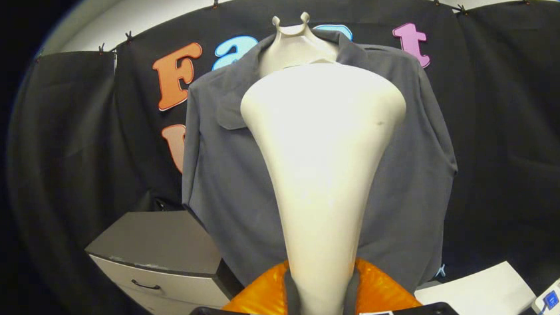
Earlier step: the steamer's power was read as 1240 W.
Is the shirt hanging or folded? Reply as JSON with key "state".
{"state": "hanging"}
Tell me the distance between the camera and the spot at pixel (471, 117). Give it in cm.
81 centimetres
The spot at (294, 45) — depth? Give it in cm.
31 centimetres
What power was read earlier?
1240 W
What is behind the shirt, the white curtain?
The curtain is black, not white.
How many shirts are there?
There is one shirt.
